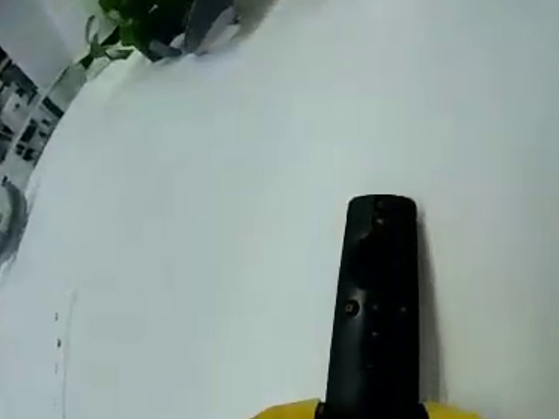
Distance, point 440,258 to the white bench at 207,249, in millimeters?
approx. 155 millimeters
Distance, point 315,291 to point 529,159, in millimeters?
approx. 153 millimeters
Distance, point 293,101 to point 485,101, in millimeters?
approx. 152 millimeters
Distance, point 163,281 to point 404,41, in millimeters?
approx. 284 millimeters
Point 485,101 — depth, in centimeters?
approx. 18.0 centimeters
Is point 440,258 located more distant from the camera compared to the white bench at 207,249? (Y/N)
N
